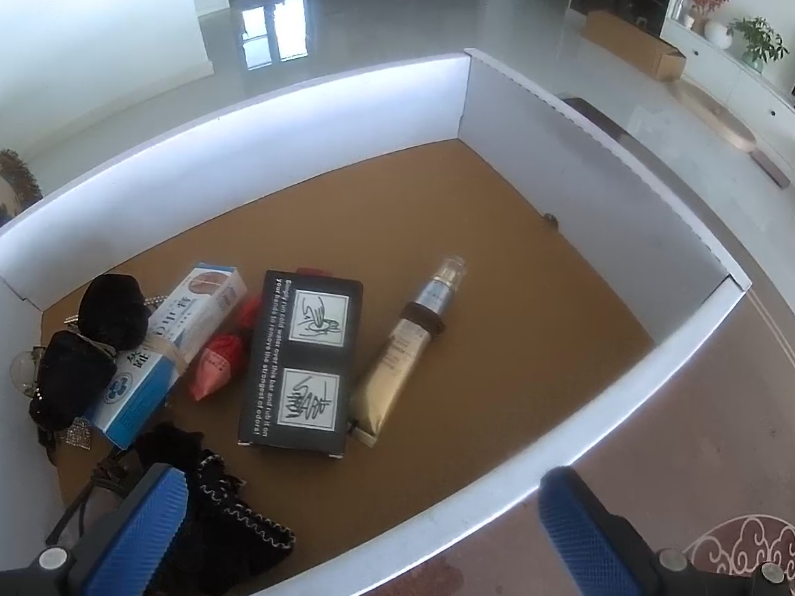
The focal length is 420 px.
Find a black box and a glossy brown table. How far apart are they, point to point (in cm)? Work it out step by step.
Black box: pixel (303, 363), depth ≈ 24.0 cm
Glossy brown table: pixel (659, 424), depth ≈ 24.7 cm
Offset in the image plane ≈ 25.5 cm
Depth offset = 24.7 - 24.0 = 0.7 cm
Straight-line distance = sqrt(offset in the image plane^2 + depth offset^2) = sqrt(25.5^2 + 0.7^2) = 25.5 cm
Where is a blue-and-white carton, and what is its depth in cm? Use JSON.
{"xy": [174, 348], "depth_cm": 24.8}
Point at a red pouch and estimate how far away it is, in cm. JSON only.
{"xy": [219, 367], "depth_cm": 26.0}
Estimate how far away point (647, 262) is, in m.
0.254
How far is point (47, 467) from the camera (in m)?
0.239
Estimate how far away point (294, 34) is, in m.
1.859
